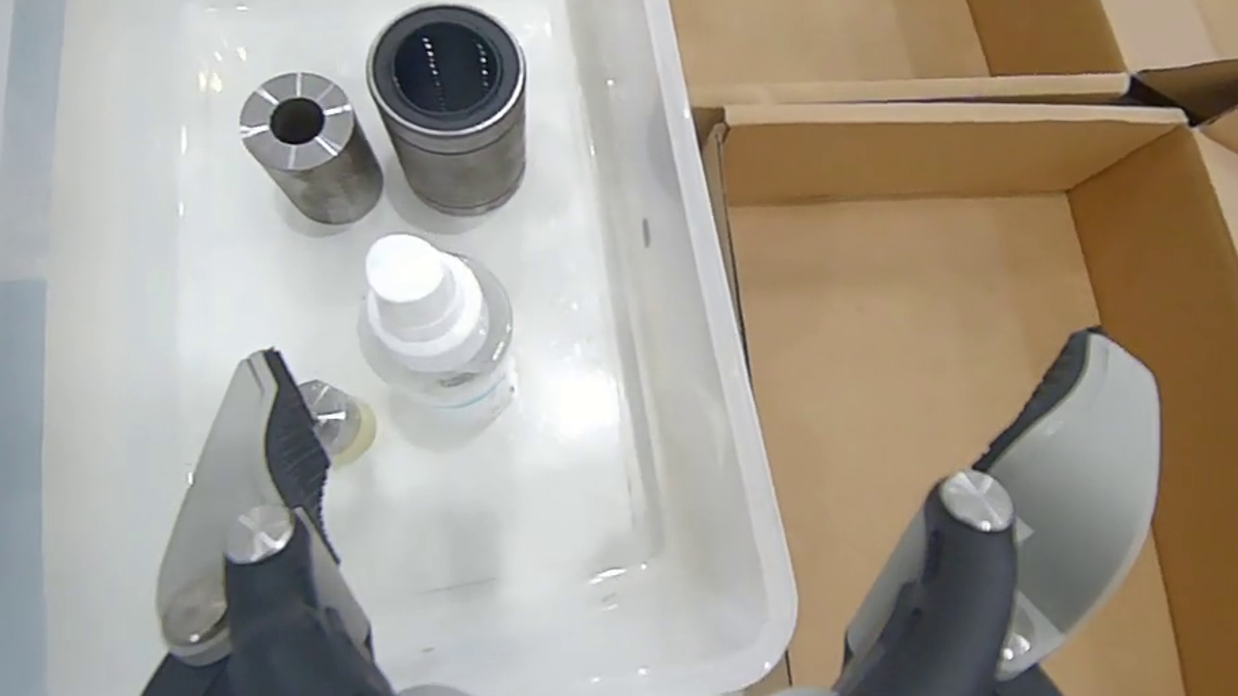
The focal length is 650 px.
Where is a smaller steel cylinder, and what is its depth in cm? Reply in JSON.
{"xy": [309, 154], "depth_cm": 21.9}
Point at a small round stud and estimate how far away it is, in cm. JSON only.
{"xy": [340, 426], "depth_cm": 21.2}
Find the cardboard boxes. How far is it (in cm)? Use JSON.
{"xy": [889, 256], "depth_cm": 29.8}
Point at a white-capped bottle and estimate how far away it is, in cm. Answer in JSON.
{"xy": [432, 337], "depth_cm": 14.4}
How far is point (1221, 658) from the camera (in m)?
0.256
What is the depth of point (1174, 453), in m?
0.276
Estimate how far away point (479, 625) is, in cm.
24.1
